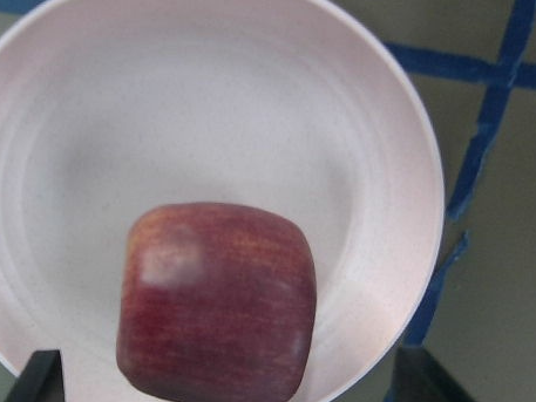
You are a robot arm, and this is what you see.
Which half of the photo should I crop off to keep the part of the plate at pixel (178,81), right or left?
Right.
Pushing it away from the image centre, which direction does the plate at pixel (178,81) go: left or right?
Left.
